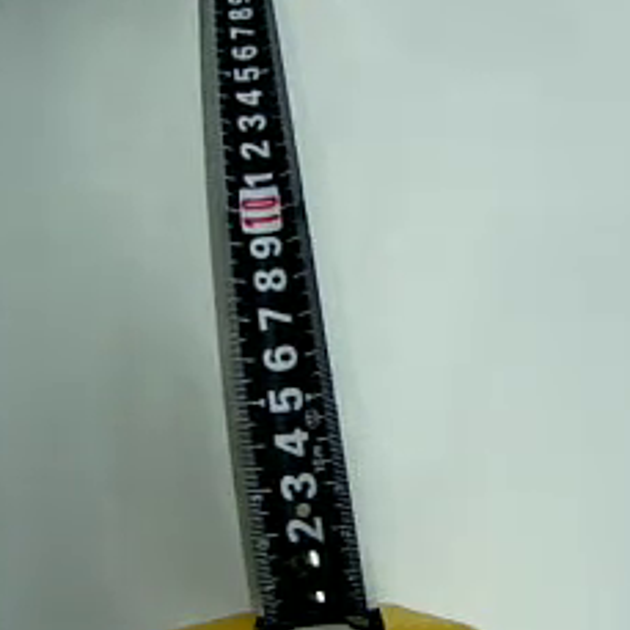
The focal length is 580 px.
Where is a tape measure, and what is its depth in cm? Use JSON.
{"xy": [295, 502], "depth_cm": 12.8}
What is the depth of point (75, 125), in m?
0.172
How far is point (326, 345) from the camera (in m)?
0.141
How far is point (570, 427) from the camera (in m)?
0.142
